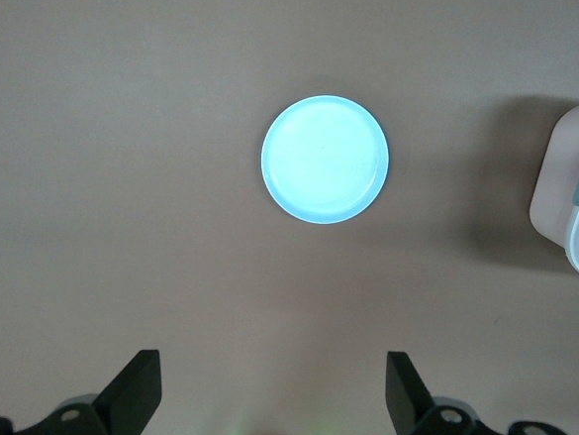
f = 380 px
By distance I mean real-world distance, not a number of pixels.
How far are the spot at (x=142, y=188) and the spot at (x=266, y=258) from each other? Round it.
9 inches
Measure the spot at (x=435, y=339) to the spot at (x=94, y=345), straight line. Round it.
23 inches
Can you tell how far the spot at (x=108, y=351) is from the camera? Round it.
27 inches
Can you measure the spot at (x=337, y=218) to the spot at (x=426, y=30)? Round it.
11 inches
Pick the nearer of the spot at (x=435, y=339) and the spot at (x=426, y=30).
the spot at (x=426, y=30)
